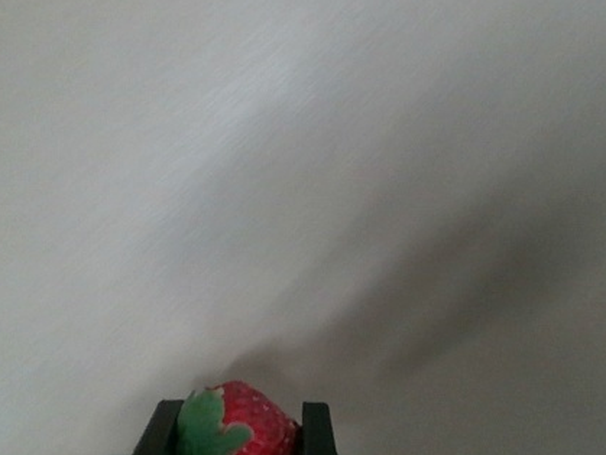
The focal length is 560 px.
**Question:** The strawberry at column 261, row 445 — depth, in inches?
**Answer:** 5.4in

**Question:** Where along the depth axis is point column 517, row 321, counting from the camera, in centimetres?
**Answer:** 17.0cm

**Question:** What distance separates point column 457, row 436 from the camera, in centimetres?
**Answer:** 17.6cm

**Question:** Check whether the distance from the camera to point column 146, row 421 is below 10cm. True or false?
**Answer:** false

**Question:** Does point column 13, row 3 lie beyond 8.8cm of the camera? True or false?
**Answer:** true

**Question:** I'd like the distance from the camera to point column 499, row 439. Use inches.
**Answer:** 6.9in

